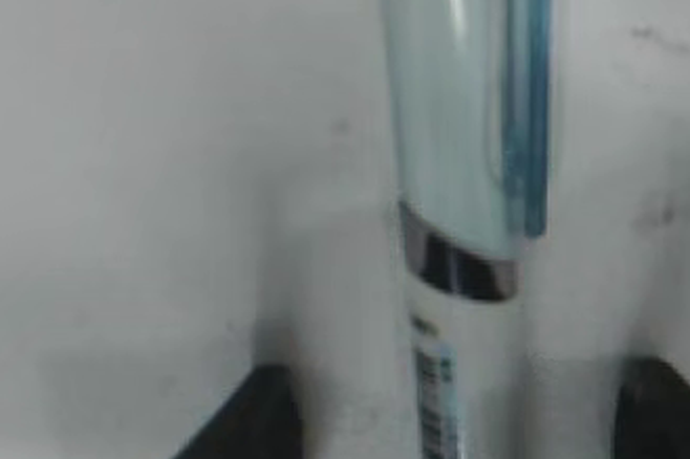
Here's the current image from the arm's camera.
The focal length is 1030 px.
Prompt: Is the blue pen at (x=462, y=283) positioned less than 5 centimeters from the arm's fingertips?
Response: yep

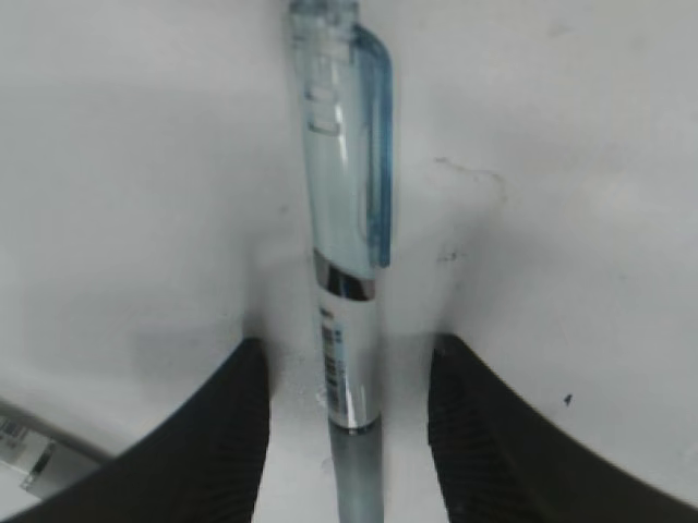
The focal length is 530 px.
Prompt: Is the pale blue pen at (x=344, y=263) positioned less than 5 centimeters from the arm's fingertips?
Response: yep

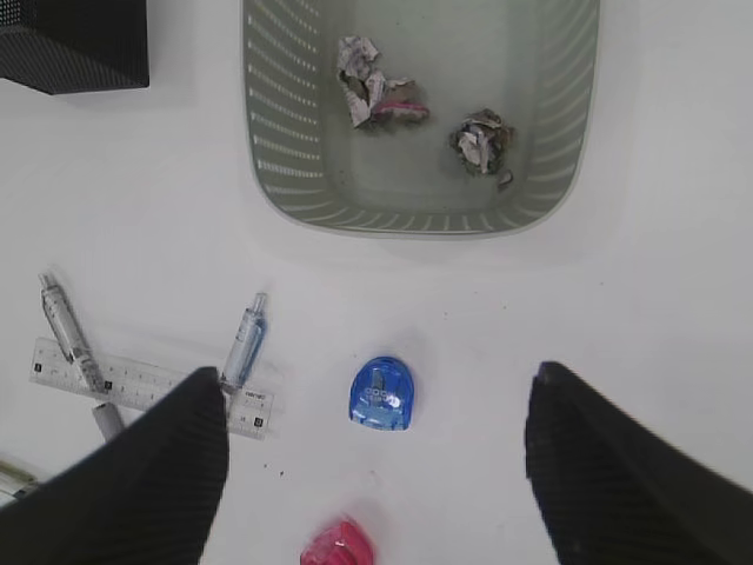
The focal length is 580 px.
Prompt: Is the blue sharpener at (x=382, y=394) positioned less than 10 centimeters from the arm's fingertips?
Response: nope

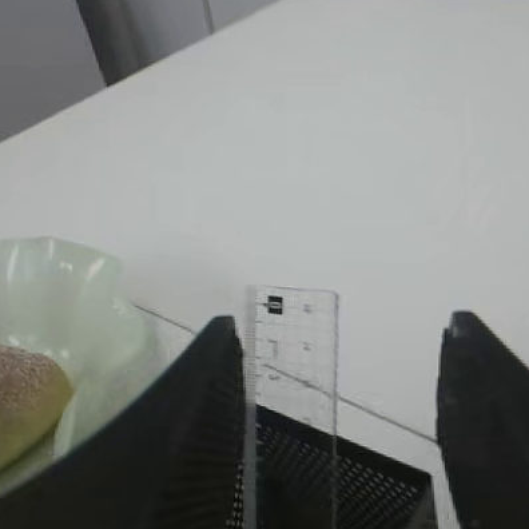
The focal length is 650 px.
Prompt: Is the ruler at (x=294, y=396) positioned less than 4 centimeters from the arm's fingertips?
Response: nope

